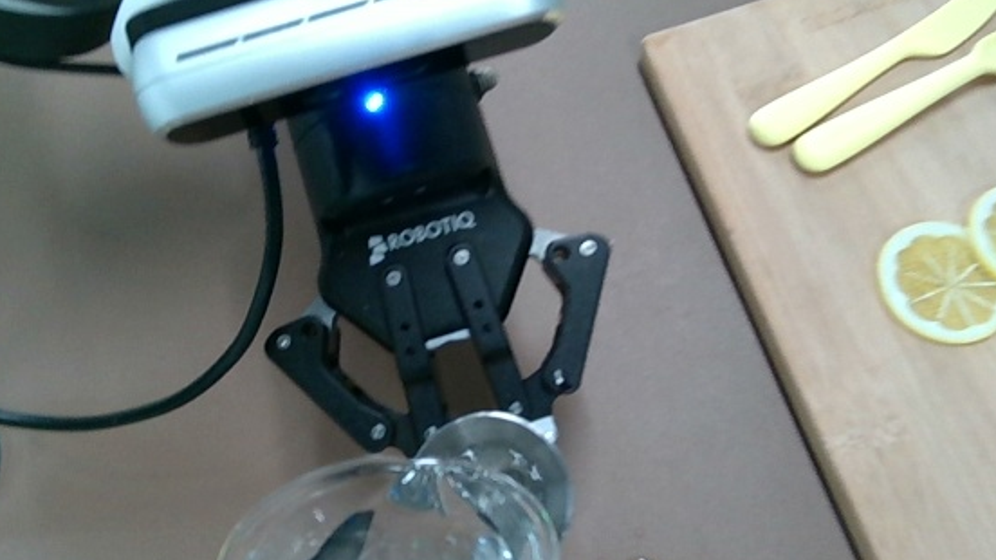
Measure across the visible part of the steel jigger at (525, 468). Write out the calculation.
Actual size: about 4.1 cm
Edge pixels: (447, 425), (571, 494)
Size in the image = sqrt((571 - 447)^2 + (494 - 425)^2) = 142 px
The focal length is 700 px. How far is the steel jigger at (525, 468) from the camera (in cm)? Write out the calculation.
Depth = focal length * actual size / size in the image = 700 * 4.1 / 142 = 20.2 cm
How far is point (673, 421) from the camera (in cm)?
33.4
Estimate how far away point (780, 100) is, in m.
0.355
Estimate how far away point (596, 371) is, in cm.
34.9
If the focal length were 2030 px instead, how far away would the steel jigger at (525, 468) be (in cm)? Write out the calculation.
Depth = focal length * actual size / size in the image = 2030 * 4.1 / 142 = 58.6 cm
